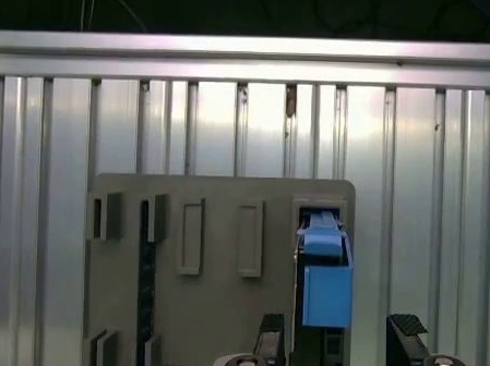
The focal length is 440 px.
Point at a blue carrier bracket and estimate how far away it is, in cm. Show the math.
Location: (324, 241)
Opposite edges: (303, 270), (352, 268)
Size in the image = sqrt((352 - 303)^2 + (270 - 268)^2) = 49 px
Actual size: about 2.1 cm
Distance = focal length * actual size / size in the image = 440 * 2.1 / 49 = 18.9 cm
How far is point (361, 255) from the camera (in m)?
0.347
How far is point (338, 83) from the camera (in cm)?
35.1
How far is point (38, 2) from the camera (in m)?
1.217
